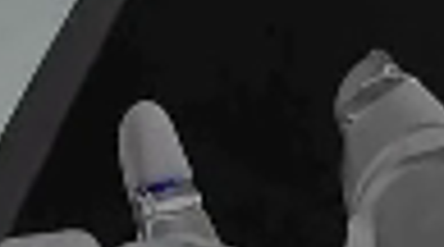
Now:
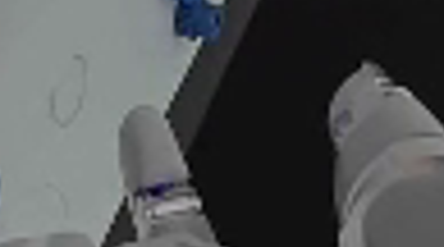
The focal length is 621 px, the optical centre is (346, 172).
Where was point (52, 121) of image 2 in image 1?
out of view
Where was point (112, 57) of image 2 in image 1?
out of view
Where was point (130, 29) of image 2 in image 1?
out of view
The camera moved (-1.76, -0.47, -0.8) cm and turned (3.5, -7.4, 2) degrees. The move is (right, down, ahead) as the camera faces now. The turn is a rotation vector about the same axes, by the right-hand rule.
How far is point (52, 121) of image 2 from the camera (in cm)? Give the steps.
Same point in image 1: out of view, so can't triangulate
Depth ≈ 20.7 cm
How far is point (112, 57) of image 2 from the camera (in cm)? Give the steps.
Same point in image 1: out of view, so can't triangulate
Depth ≈ 24.6 cm
